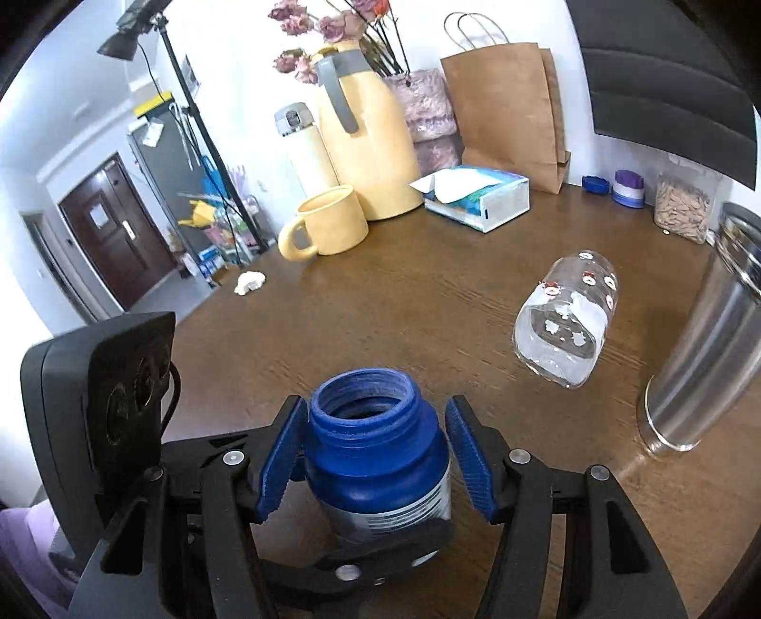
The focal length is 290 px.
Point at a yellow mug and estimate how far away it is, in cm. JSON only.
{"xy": [328, 224], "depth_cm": 38.3}
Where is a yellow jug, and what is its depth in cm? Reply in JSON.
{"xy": [366, 138], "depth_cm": 35.9}
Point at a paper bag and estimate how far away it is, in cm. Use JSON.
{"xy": [509, 114], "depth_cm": 34.9}
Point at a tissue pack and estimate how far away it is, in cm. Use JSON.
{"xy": [476, 195], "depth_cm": 31.1}
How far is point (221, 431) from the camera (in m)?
0.24
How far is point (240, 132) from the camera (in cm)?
117.8
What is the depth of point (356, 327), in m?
0.28
